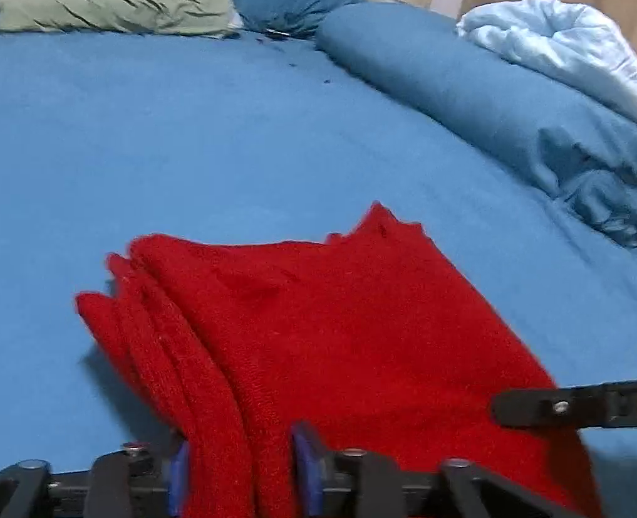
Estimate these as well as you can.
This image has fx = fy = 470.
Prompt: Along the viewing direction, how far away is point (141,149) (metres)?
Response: roughly 0.441 m

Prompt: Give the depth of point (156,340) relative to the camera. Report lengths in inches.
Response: roughly 6.8 in

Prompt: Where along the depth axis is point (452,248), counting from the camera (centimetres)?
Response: roughly 45.2 cm

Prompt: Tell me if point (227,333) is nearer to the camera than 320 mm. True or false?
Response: true

